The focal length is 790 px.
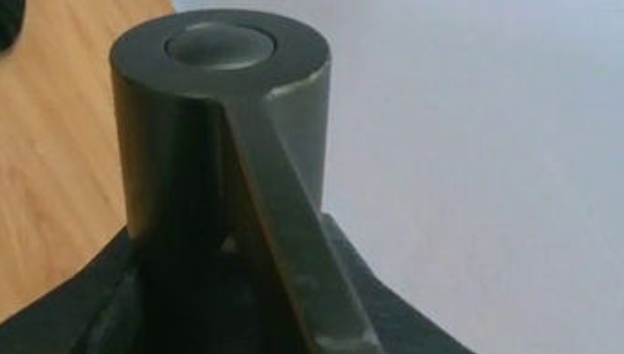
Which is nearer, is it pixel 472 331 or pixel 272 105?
pixel 272 105

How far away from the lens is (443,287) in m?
0.81

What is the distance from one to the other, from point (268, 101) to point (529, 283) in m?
0.72

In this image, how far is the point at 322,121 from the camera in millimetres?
106

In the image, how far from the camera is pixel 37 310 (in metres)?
0.10

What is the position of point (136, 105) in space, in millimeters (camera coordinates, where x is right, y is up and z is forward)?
(-22, 9, 98)

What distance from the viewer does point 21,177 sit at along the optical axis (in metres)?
0.53

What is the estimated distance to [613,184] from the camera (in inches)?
28.60

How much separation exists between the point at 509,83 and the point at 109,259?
2.171 ft

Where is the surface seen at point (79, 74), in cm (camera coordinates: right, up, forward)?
(-18.9, 8.4, 62.9)

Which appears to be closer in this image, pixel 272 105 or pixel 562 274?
pixel 272 105

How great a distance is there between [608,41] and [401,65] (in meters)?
0.19

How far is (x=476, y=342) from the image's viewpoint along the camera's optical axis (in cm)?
80.8

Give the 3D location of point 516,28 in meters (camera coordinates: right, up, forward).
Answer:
(0.185, 0.136, 0.720)

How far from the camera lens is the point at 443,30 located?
29.23 inches

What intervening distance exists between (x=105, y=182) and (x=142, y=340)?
1.649ft

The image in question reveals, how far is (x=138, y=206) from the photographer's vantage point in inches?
4.24

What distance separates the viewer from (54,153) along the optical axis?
561 mm

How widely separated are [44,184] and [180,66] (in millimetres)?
471

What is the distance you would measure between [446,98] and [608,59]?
14.6 cm
